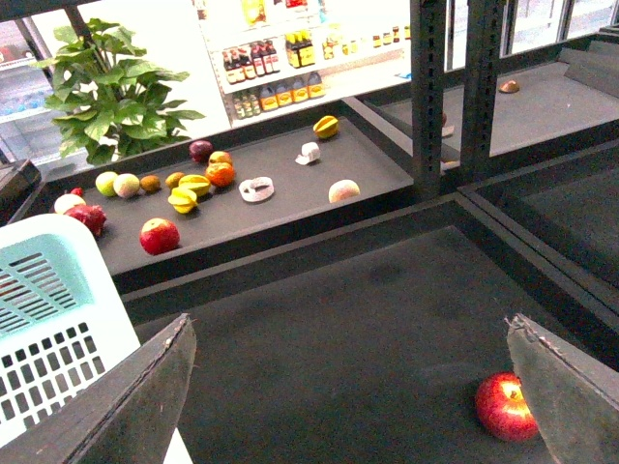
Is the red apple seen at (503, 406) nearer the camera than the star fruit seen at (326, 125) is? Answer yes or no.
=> yes
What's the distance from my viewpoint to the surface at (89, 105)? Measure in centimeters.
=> approximately 206.3 centimeters
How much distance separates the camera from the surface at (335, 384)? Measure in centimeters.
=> approximately 60.7 centimeters
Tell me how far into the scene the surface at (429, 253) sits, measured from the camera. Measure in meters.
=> approximately 0.797 meters
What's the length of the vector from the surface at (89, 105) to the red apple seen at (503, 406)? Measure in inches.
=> approximately 91.7 inches
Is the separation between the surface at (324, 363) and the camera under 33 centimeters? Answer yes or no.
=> no
